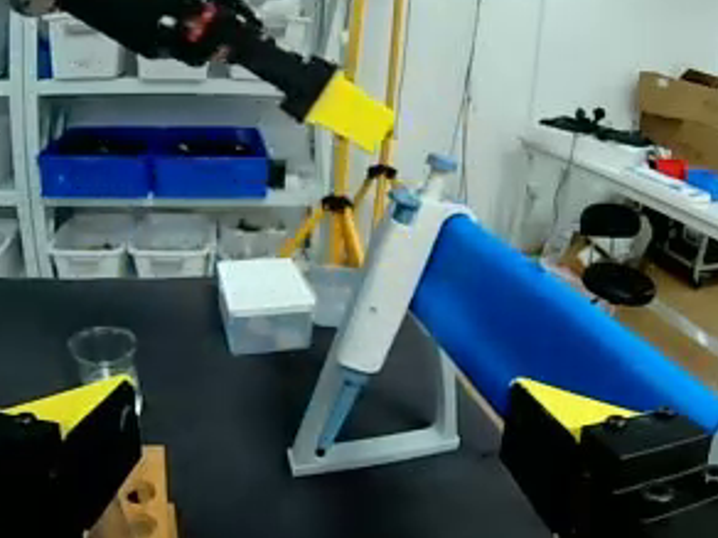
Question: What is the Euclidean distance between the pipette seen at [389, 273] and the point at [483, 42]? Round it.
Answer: Roughly 2.5 m.

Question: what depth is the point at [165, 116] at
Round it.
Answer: Roughly 2.2 m.

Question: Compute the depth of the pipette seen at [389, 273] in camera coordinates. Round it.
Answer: Roughly 0.3 m.

